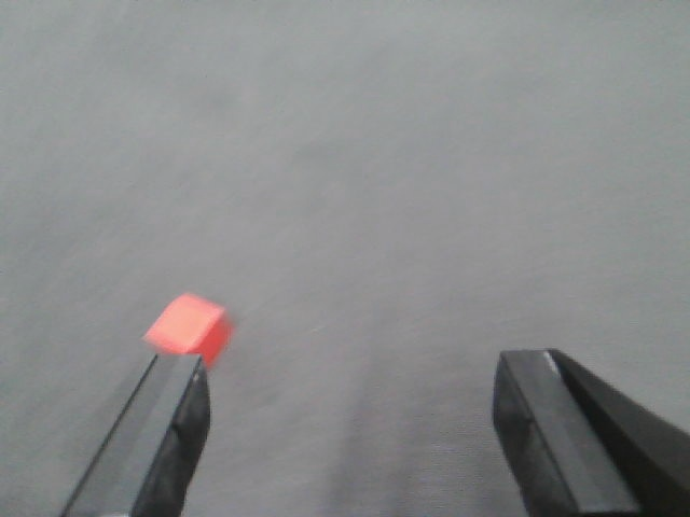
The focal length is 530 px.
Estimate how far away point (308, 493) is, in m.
0.33
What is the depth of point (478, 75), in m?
0.61
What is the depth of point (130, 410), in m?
0.10
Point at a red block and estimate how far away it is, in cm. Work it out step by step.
Position in the image: (192, 325)
Edges: (161, 313), (224, 345)
Span in the image = √((224 − 161)² + (345 − 313)²) = 71 px
Actual span ≈ 5.1 cm
Depth = focal length × actual span ÷ span in the image = 530 × 5.1 ÷ 71 = 38.1 cm
